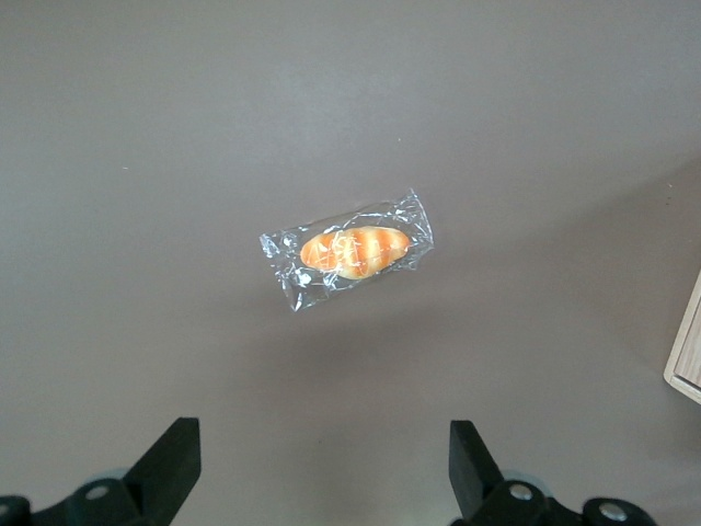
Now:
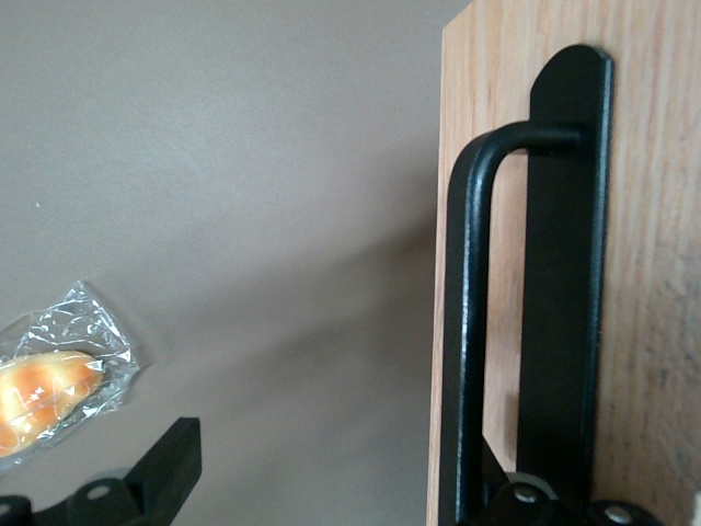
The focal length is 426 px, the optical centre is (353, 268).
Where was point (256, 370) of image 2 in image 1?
[494, 267]
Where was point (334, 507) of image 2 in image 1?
[518, 371]
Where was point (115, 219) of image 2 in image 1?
[438, 156]
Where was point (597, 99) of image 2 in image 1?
out of view
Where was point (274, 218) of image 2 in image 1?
[528, 172]
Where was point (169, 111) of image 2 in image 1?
[484, 95]
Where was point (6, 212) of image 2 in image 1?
[384, 141]
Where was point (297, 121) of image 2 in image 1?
[558, 111]
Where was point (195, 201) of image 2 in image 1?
[485, 152]
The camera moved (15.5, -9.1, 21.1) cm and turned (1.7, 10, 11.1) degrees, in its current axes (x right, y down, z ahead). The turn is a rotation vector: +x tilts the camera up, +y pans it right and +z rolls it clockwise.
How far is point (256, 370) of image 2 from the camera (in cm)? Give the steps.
In image 1: (494, 267)
Lens distortion: small
Without the rotation = (494, 267) rotated by (-1.7, -10, -11.1) degrees = (414, 260)
Disparity in x = 414 - 256 = 158 px
Pixels from centre = 414 - 353 = 61 px
Depth = (focal length * move right - pixels from centre * move ahead) / disparity = (426 * 15.5 - 61 * 21.1) / 158 = (6603 - 1287.1) / 158 = 5315.9 / 158 = 33.6 cm
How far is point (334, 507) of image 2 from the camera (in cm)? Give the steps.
In image 1: (518, 371)
Lens distortion: small
Without the rotation = (518, 371) rotated by (-1.7, -10, -11.1) degrees = (455, 353)
Disparity in y = 353 - 507 = -154 px
Pixels from centre = 353 - 268 = 85 px
Depth = (focal length * move down - pixels from centre * move ahead) / disparity = (426 * (-9.1) - 85 * 21.1) / (-154) = (-3876.6 - 1793.5) / (-154) = -5670.1 / (-154) = 36.8 cm
